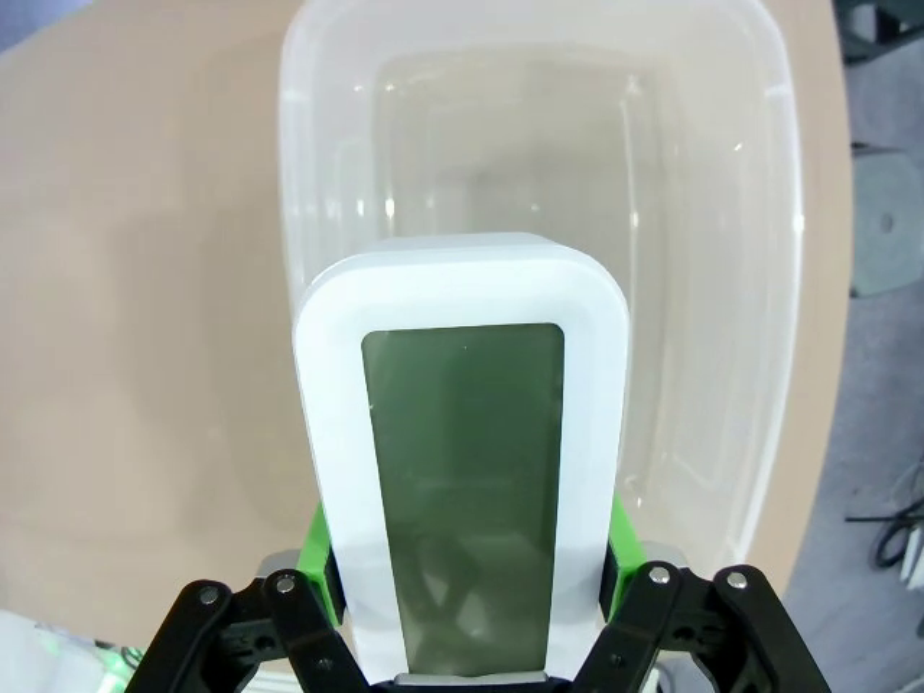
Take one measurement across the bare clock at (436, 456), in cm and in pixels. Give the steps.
Physical size ≈ 6.1 cm
Opposite edges: (315, 458), (617, 454)
Size in pixels = √((617 − 315)² + (458 − 454)²) = 302 px
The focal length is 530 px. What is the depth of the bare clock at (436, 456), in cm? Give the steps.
Depth = focal length × physical size / size in pixels = 530 × 6.1 / 302 = 10.7 cm
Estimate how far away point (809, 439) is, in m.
0.329
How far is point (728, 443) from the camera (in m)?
0.249
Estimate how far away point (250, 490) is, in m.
0.353
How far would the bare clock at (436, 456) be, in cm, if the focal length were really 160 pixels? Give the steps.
Depth = focal length × physical size / size in pixels = 160 × 6.1 / 302 = 3.2 cm
